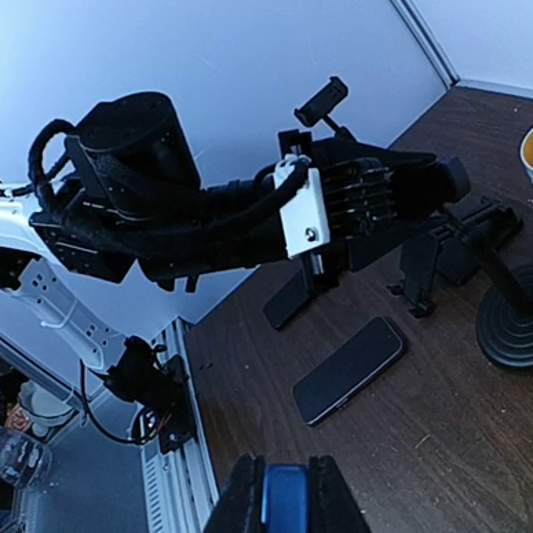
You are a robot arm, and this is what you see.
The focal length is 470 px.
Should a rope on the phone be pulled rightwards to centre it in the frame?
A. no B. yes
A. no
Would tapping the phone from the right move it closer to the middle of the image?
A. no B. yes
B. yes
